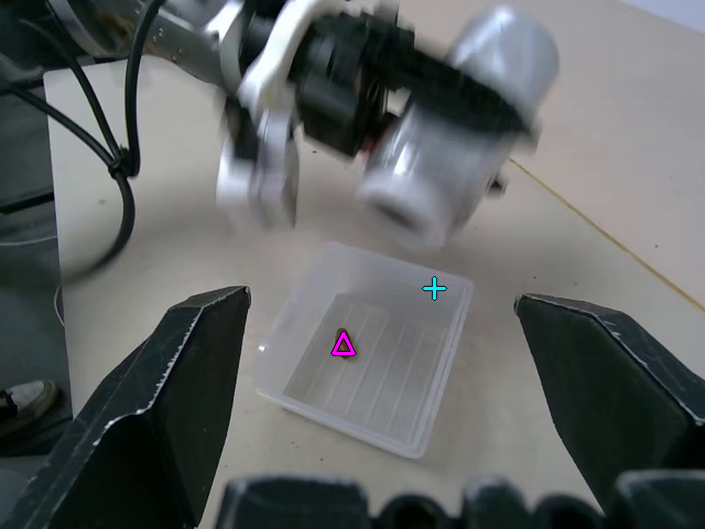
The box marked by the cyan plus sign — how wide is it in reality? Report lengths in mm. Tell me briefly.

118mm or so.

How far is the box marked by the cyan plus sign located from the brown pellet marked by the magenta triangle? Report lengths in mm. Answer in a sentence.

They're about 76mm apart.

